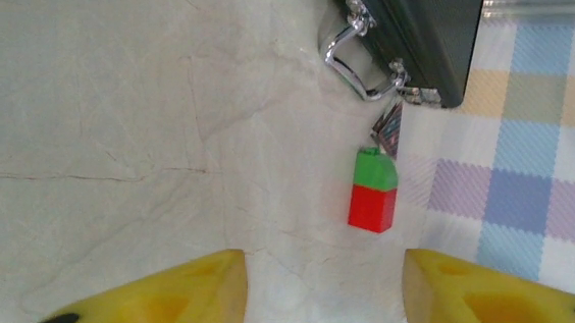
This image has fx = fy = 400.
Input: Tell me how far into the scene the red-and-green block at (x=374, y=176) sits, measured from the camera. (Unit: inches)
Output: 14.0
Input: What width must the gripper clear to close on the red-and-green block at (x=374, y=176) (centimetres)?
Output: 3.9
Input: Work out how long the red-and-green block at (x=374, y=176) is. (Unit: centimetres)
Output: 7.4
